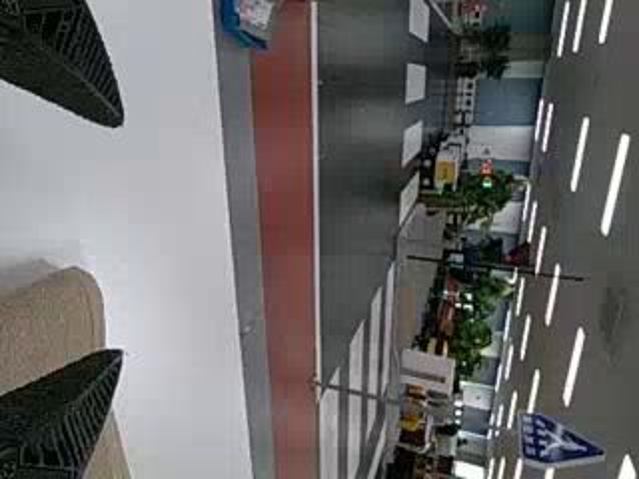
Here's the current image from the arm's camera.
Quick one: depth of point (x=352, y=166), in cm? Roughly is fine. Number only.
411
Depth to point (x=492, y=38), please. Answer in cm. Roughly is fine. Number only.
1309
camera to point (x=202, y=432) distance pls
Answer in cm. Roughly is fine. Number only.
53
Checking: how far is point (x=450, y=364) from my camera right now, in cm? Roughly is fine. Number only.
760
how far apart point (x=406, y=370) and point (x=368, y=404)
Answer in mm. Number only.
1940
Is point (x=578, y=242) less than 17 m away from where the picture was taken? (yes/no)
yes
